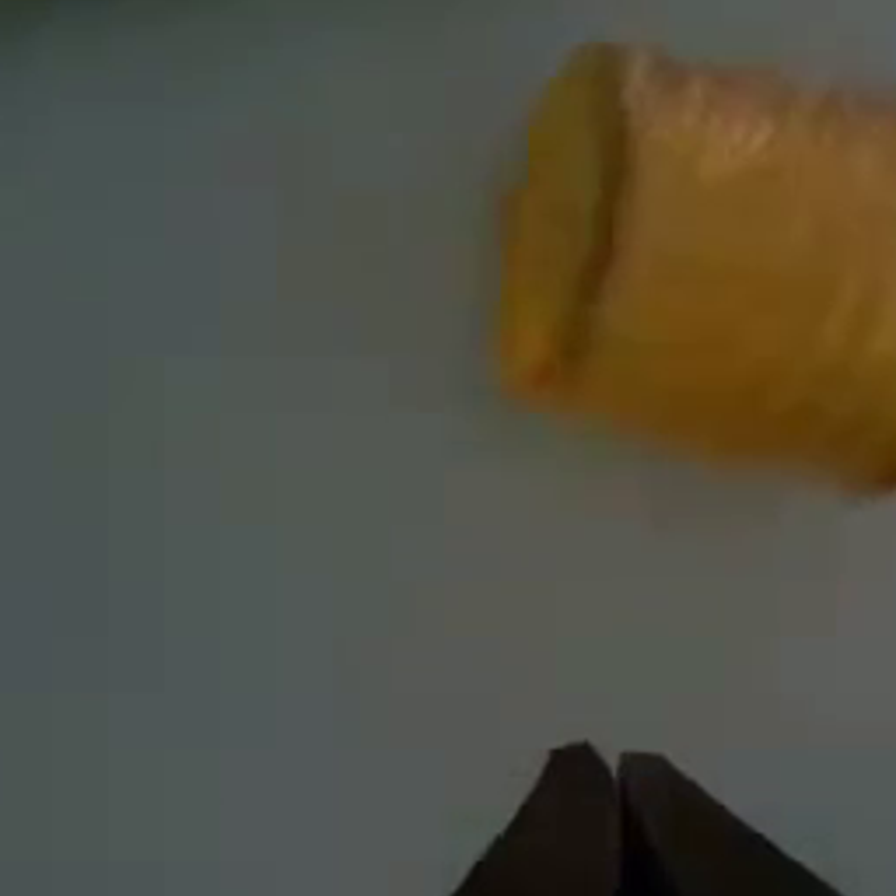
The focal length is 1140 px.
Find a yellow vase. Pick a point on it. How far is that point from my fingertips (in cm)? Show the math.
Where the fingertips would meet: pixel (617, 794), depth ≈ 10.9 cm
Yellow vase: pixel (799, 285), depth ≈ 17.8 cm
Forward = object depth - fingertip depth = 17.8 - 10.9 = 6.9 cm
Right of the fingertips ≈ 3.5 cm
Down from the fingertips ≈ -6.8 cm
Distance = √(forward² + right² + down²) = √(6.9² + 3.5² + (-6.8)²) = 10.3 cm
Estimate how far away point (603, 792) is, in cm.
9.5
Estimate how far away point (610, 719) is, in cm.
23.4
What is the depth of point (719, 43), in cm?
22.9
